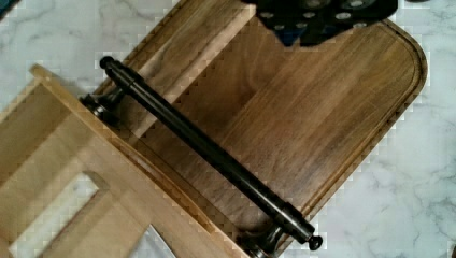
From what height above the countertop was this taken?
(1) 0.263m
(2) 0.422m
2
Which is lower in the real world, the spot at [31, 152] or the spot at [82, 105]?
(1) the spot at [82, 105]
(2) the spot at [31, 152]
2
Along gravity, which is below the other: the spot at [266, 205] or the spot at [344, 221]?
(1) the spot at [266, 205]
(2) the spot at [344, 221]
2
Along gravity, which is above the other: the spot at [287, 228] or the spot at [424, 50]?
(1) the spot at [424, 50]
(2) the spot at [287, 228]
2
